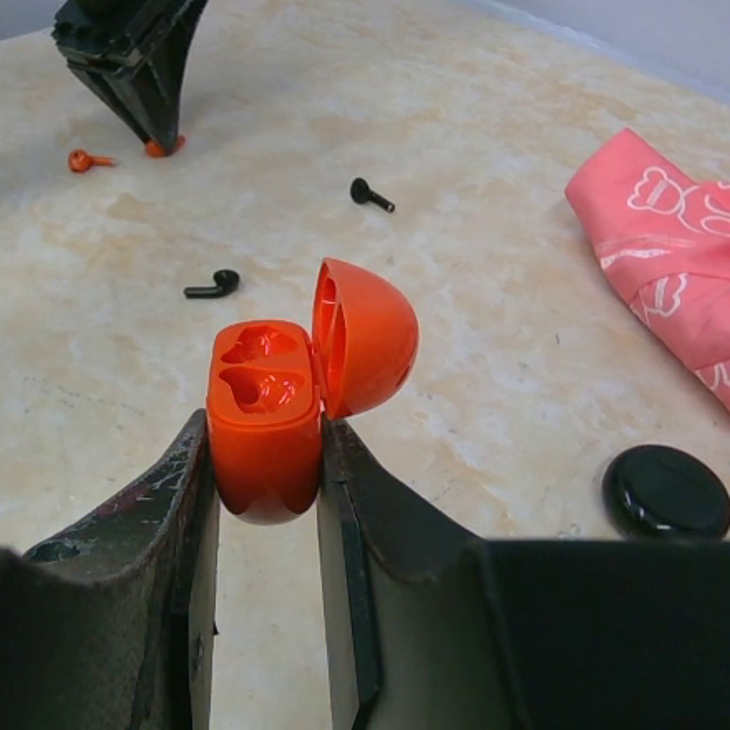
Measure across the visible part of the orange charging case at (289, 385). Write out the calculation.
Real span ~ 4.9 cm
Edge pixels: (217, 482), (374, 274)
Span in the image = sqrt((374 - 217)**2 + (482 - 274)**2) = 261 px
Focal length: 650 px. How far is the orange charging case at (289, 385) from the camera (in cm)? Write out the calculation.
Distance from the camera = focal length * real span / span in the image = 650 * 4.9 / 261 = 12.2 cm
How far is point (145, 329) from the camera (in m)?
0.35
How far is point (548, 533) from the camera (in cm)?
27.2
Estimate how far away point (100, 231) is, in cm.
41.4
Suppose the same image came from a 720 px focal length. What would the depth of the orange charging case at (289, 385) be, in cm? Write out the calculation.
Distance from the camera = focal length * real span / span in the image = 720 * 4.9 / 261 = 13.5 cm
